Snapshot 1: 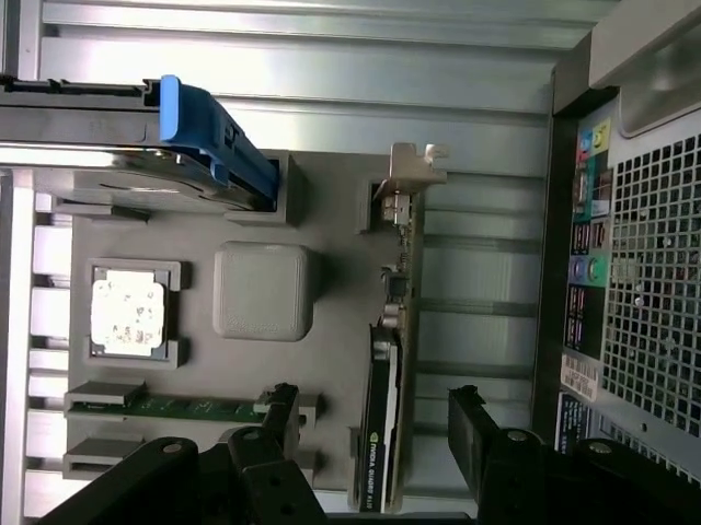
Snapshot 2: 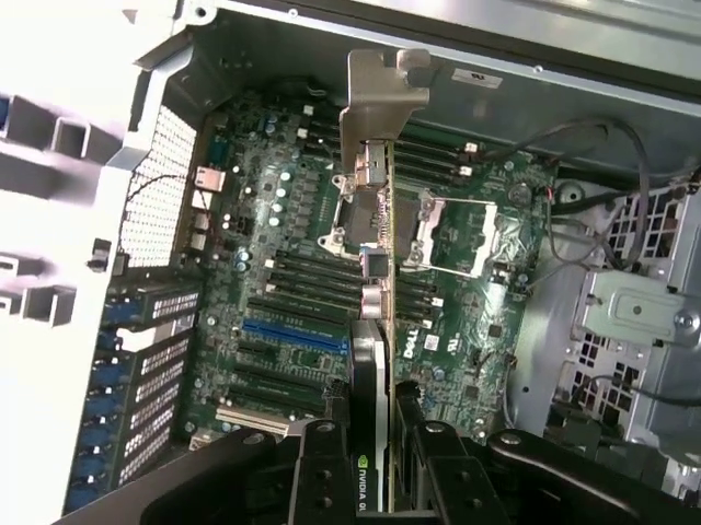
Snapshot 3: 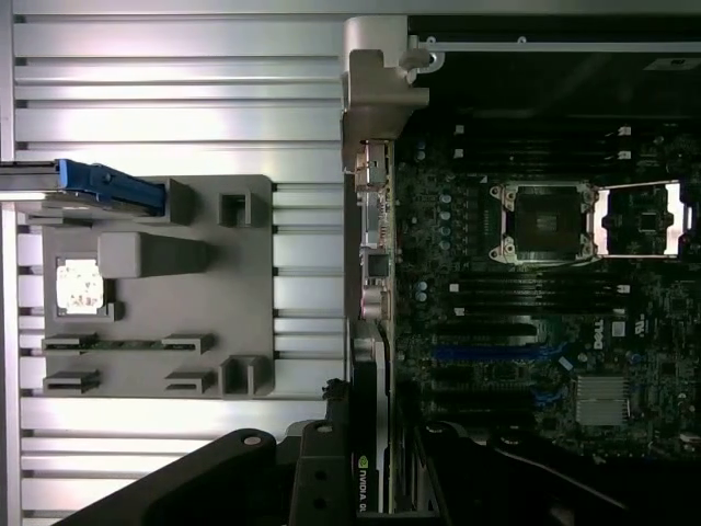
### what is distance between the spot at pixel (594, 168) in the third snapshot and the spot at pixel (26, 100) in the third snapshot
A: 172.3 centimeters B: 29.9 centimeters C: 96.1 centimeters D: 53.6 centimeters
D

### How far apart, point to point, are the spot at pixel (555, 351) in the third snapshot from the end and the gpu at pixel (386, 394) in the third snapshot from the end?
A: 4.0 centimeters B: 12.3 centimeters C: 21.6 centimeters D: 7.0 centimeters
B

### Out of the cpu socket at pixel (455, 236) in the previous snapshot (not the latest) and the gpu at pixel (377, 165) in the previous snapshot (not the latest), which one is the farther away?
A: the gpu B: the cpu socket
B

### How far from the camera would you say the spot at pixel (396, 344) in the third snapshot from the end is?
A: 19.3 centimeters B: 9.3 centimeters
A

